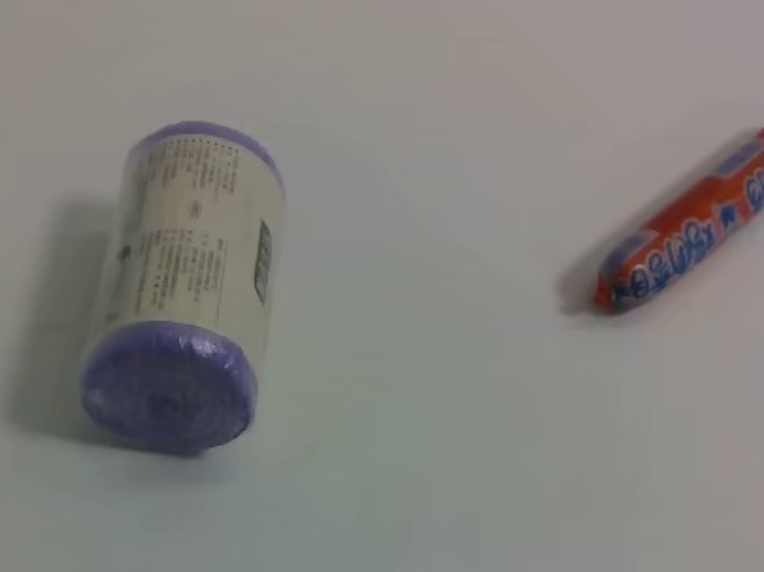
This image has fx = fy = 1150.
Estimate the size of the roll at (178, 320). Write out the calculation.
Physical size ≈ 12.2 cm
Edge pixels: (158, 447), (211, 125)
Apparent size = sqrt((211 - 158)^2 + (447 - 125)^2) = 326 px
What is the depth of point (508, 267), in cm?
48.7
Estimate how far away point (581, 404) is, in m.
0.45
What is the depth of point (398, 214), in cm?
49.7
